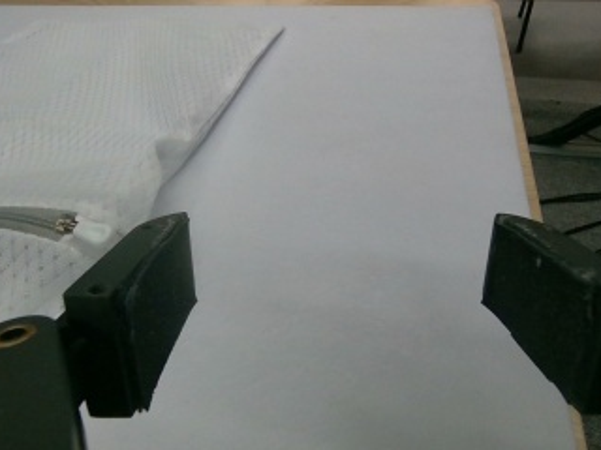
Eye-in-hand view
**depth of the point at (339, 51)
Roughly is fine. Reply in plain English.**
Roughly 337mm.

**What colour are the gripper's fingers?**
Black

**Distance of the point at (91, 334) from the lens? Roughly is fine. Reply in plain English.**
68mm from the camera.

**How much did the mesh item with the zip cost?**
I can't tell its price from the photo.

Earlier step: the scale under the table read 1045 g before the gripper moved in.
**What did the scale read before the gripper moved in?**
The scale read 1045 g.

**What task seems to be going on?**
The gripper may be about to handle the white mesh bag on the table, though it isn't holding anything yet.

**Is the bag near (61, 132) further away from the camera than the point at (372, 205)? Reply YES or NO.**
YES

